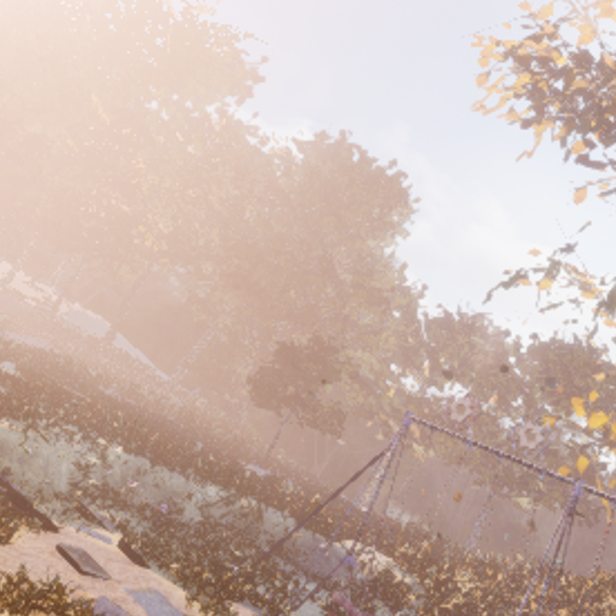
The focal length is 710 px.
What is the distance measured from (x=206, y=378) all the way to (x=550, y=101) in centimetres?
4765

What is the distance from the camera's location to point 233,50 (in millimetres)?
74037

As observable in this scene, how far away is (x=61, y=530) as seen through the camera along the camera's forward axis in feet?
62.2

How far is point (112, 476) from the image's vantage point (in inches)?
1046

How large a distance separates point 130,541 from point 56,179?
167ft

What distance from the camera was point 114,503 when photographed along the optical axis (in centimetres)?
2365

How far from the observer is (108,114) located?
67192mm

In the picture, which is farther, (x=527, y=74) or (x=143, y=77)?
(x=143, y=77)

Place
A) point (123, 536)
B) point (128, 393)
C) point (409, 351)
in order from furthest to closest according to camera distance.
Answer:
point (409, 351) → point (128, 393) → point (123, 536)

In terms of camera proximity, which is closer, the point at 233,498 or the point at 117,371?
the point at 233,498

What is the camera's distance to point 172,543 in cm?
2224

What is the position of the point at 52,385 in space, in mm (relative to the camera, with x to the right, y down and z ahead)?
(-11843, 3232, 36896)

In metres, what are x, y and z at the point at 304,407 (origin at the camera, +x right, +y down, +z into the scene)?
(0.13, 5.62, 45.32)

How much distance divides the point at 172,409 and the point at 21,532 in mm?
36850

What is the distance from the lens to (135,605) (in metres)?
16.1

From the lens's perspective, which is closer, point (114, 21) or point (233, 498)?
point (233, 498)

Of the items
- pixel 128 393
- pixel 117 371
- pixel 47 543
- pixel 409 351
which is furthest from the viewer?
pixel 409 351

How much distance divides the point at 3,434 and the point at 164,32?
184 ft

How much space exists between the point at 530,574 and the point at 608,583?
4.73 m

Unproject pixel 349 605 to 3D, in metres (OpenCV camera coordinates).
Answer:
(1.25, 7.44, 19.93)

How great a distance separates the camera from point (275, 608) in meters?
21.0

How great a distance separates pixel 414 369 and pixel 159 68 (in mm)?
38897

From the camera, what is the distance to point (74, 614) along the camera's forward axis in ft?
44.6
